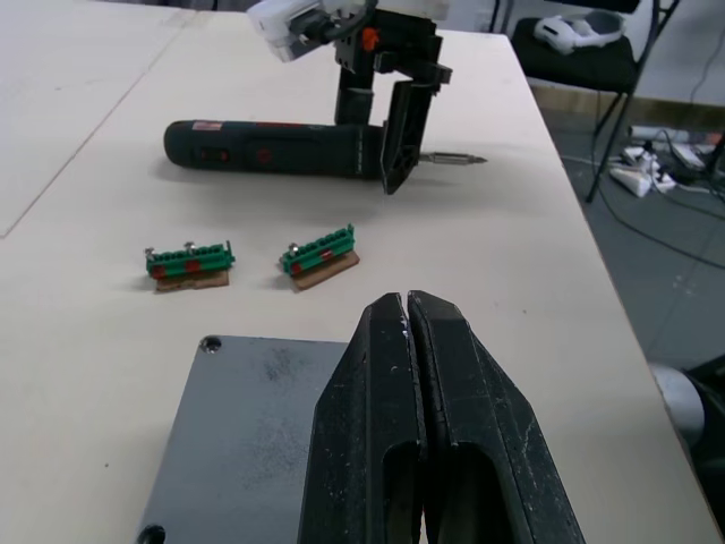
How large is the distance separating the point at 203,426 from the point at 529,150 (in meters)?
0.348

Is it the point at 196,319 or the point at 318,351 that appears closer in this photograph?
the point at 318,351

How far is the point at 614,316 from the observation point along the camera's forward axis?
10.18 inches

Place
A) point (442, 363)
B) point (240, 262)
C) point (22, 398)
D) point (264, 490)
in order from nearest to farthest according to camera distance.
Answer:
point (442, 363)
point (264, 490)
point (22, 398)
point (240, 262)

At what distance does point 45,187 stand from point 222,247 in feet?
0.550

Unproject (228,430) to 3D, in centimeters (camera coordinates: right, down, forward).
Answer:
(-4.3, 5.1, 14.4)

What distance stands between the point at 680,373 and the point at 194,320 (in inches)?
10.73

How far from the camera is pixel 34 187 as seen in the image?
316 mm

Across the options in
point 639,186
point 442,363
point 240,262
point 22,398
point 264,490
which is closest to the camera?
point 442,363

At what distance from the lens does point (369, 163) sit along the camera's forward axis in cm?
31.3

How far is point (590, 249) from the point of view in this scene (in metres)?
0.297

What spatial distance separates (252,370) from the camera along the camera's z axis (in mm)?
159

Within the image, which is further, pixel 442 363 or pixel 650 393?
pixel 650 393

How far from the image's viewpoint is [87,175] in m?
0.331

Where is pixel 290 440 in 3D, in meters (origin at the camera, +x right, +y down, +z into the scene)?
(-0.023, 0.054, 0.143)

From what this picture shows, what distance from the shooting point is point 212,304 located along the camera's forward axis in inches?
9.77

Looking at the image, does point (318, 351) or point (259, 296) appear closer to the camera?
point (318, 351)

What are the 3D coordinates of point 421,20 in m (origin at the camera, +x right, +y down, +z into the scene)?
(0.035, -0.147, 0.261)

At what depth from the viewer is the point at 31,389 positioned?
21.0cm

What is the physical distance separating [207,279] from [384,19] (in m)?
0.183

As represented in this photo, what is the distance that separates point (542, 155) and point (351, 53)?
192 millimetres

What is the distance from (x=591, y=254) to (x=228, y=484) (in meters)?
0.262

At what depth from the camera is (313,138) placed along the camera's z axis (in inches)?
12.13
